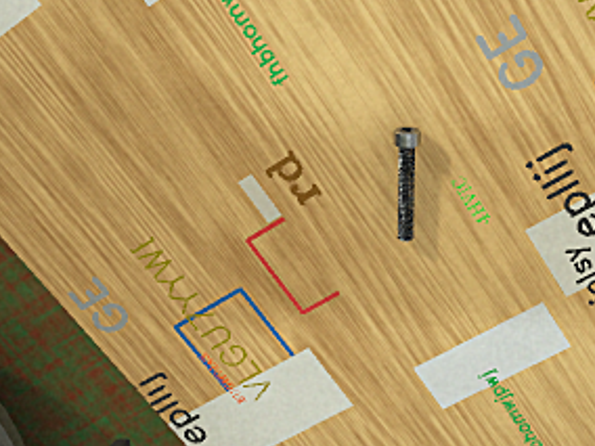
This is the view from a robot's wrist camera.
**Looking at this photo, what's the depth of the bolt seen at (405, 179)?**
8.1 inches.

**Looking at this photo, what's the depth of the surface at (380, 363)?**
9.4 inches.

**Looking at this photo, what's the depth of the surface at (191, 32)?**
8.3 inches.

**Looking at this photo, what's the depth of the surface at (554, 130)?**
7.8 inches.

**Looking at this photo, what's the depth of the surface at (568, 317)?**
8.6 inches.

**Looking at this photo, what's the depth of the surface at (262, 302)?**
9.4 inches.

